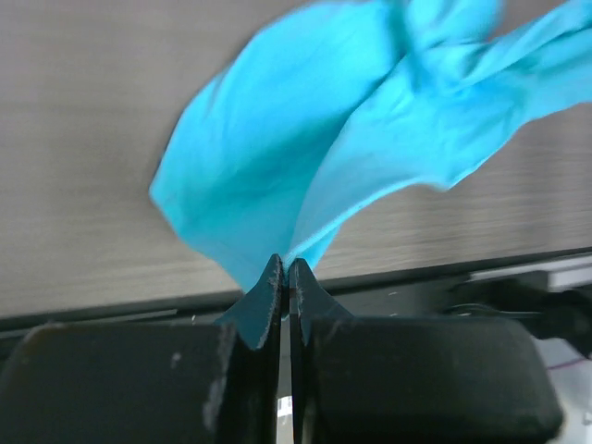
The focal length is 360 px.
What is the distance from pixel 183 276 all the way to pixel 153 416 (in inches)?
12.43

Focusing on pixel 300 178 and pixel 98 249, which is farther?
pixel 300 178

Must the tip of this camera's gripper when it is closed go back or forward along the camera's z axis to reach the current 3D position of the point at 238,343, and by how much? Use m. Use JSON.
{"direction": "back", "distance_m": 0.109}

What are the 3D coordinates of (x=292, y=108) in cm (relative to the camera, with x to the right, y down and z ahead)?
(-0.4, -11.1, 34.8)

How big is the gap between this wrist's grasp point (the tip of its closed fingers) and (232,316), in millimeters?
61

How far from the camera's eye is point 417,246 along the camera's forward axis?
43.4cm

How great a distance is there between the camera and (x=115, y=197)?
30.0cm

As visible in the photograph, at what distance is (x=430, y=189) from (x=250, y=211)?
8.97 inches

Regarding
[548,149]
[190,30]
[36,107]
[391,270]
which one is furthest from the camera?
[548,149]

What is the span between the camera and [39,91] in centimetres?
27.1

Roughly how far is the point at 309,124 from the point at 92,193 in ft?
0.668

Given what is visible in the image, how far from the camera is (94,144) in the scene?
289 millimetres

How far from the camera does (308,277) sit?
12.4 centimetres

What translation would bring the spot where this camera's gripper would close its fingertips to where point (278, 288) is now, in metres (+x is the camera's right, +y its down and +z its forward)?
(-0.002, 0.002, -0.033)

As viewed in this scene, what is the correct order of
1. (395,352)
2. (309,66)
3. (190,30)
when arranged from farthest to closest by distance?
(309,66) > (190,30) > (395,352)

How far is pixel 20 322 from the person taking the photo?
28.4 cm

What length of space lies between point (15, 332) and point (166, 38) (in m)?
0.267

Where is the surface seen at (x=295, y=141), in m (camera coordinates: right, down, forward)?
(-0.001, -0.080, 0.354)

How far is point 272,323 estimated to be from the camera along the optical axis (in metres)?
0.086

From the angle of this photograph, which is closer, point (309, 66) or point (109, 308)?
point (109, 308)

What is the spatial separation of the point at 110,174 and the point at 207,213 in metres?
0.085

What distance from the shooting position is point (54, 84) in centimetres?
27.4

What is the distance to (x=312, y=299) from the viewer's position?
10.1 cm

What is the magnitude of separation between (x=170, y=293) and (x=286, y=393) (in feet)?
0.527

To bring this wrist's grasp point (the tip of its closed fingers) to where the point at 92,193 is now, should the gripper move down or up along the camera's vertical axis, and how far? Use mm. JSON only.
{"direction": "up", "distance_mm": 43}

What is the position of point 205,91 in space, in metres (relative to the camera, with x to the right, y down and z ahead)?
(-0.079, -0.115, 0.312)
